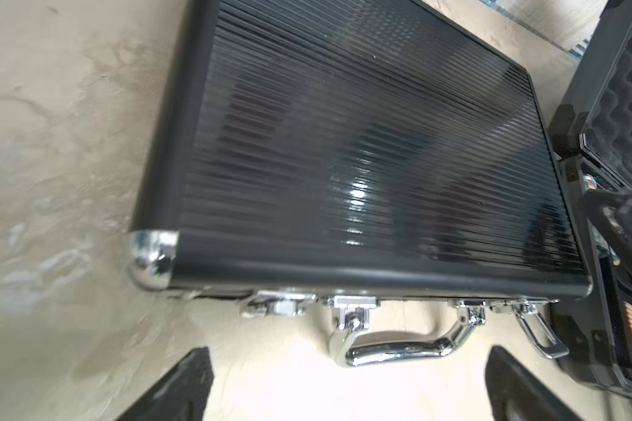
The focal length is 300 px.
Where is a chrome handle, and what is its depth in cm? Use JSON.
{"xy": [349, 312], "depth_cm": 15.9}
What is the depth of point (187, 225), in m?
0.107
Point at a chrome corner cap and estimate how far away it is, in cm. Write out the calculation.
Location: (152, 244)
Opposite edges: (128, 256), (174, 261)
Size in pixels = √((174 - 128)² + (261 - 256)²) = 46 px
Real size ≈ 1.5 cm
Depth = focal length · real size / size in pixels = 300 · 1.5 / 46 = 9.8 cm
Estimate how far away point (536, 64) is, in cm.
50.8
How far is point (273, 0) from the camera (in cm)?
16.5
